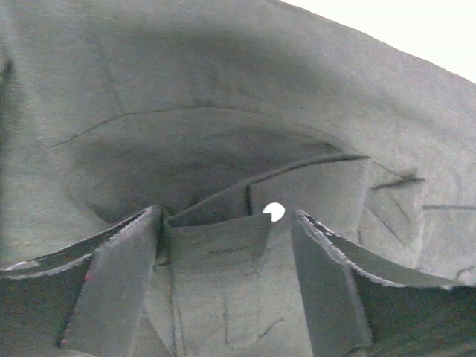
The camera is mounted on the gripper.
Is the small pale button on the left or right of the gripper as seen in the photo? Tell me briefly.
Should be right.

Would the small pale button remain out ahead of the end effector after it moves 22mm forward? Return a boolean.
False

